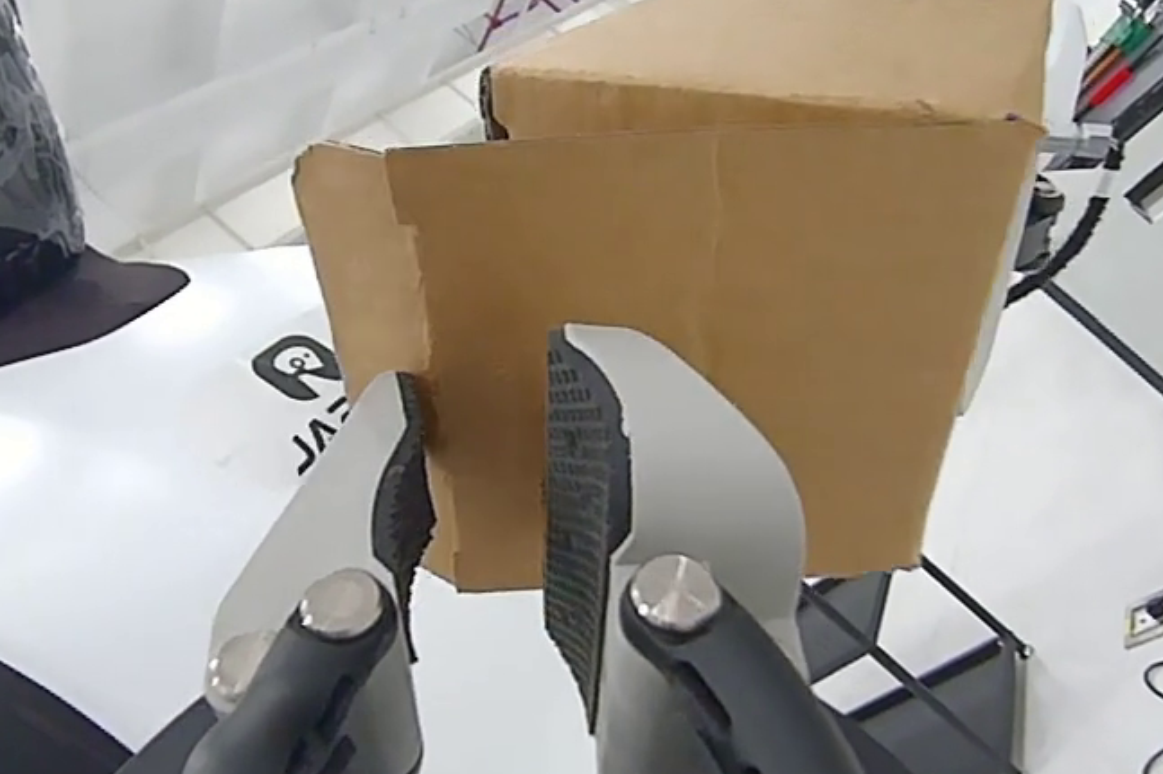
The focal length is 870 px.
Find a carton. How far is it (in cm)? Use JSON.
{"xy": [775, 180], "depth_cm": 11.5}
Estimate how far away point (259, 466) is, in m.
0.316
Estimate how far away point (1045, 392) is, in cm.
280.7
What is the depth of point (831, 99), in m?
0.117
